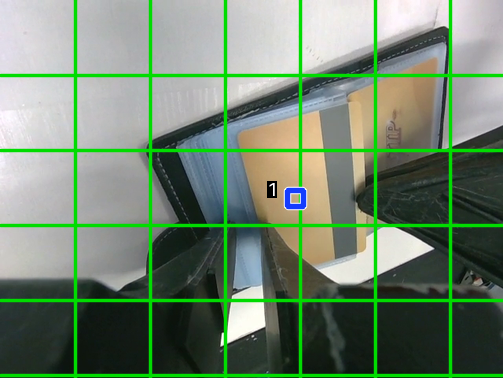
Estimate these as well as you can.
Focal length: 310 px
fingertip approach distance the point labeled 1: 1 centimeter
